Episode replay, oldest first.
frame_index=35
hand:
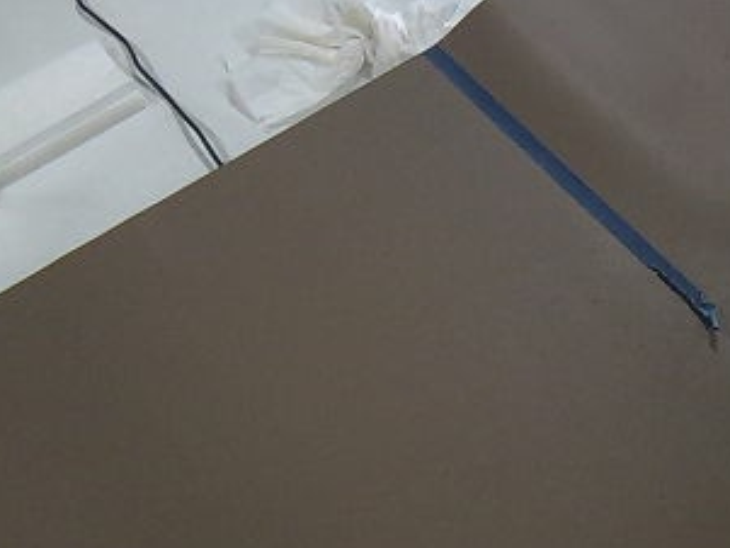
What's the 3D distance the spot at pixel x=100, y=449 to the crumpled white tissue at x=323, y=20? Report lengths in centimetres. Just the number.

40.5

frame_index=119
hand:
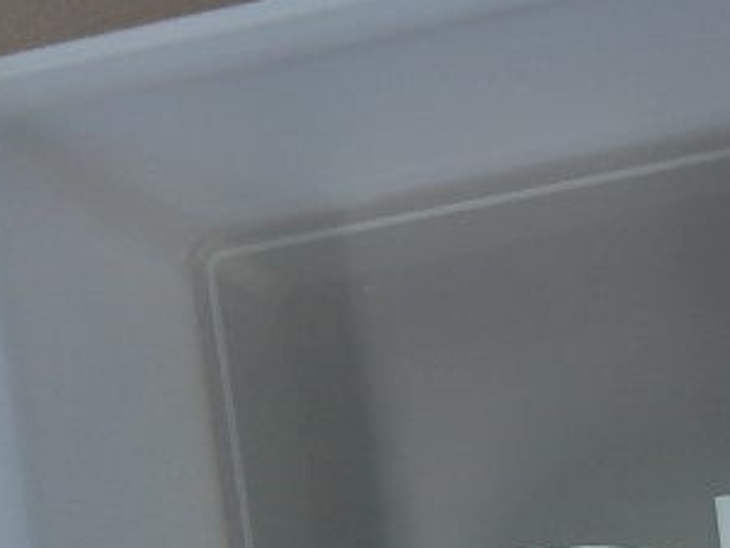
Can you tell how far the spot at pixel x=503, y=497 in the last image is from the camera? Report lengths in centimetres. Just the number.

28.5

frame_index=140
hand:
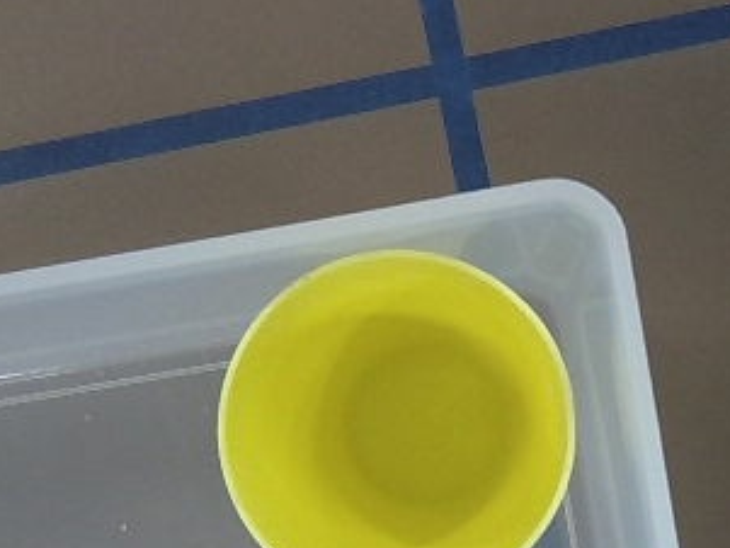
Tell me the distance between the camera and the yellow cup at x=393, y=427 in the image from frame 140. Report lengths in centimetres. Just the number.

30.2

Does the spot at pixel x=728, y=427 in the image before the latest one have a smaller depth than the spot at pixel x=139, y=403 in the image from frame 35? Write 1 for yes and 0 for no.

1

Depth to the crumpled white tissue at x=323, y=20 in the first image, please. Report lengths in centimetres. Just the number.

83.2

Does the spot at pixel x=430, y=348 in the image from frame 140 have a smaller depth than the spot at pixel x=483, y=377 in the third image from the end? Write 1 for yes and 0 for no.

1

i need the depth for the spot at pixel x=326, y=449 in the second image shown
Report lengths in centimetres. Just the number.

29.9

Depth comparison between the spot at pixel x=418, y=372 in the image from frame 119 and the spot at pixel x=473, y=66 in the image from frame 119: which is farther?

spot at pixel x=418, y=372 in the image from frame 119

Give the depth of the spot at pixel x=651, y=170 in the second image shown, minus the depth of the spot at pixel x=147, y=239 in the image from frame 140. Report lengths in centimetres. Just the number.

-4.9

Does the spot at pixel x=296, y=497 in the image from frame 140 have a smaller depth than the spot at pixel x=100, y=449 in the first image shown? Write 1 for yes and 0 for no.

1

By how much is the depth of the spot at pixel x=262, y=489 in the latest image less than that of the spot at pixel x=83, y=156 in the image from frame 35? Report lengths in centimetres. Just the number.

54.3

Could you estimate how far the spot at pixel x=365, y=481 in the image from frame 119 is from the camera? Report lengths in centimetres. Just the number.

29.5

